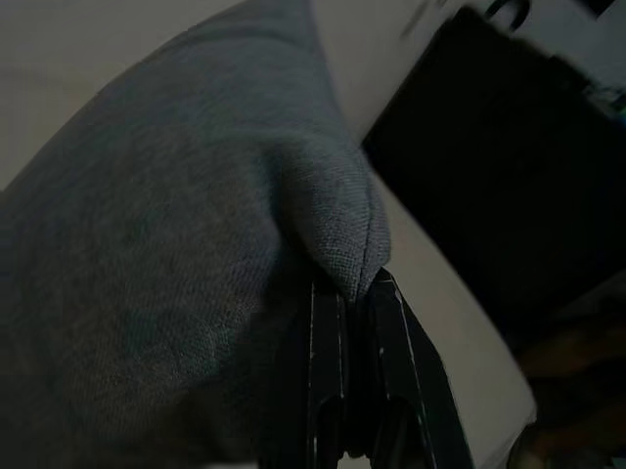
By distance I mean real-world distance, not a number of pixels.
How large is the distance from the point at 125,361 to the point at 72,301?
2.2 centimetres

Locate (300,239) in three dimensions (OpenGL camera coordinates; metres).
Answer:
(-0.004, -0.001, -0.095)

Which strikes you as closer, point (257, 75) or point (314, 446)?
point (314, 446)

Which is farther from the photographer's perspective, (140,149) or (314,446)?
(140,149)

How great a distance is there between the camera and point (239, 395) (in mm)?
89

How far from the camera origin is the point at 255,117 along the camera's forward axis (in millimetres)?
120

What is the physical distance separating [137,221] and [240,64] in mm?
75

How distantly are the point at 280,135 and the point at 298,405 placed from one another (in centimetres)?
7.2

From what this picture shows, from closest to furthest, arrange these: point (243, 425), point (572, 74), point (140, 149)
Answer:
point (243, 425) → point (140, 149) → point (572, 74)

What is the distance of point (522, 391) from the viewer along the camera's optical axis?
0.795m

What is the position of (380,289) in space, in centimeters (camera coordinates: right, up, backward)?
(1.4, -1.2, -8.8)

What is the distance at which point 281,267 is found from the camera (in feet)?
0.313

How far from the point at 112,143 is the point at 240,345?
7.3 centimetres

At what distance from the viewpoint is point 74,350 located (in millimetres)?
96

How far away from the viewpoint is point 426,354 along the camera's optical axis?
7.4 cm

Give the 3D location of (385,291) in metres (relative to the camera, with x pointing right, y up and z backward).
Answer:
(0.015, -0.013, -0.088)

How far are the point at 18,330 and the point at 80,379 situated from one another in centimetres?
2.4

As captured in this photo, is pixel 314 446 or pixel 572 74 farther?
pixel 572 74

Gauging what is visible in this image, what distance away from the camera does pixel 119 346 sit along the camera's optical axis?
9.3cm

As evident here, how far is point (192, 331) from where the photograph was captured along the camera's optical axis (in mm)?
91

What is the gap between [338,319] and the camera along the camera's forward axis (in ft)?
0.262

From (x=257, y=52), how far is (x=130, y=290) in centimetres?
10.4

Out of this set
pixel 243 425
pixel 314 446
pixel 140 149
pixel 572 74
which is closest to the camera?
pixel 314 446
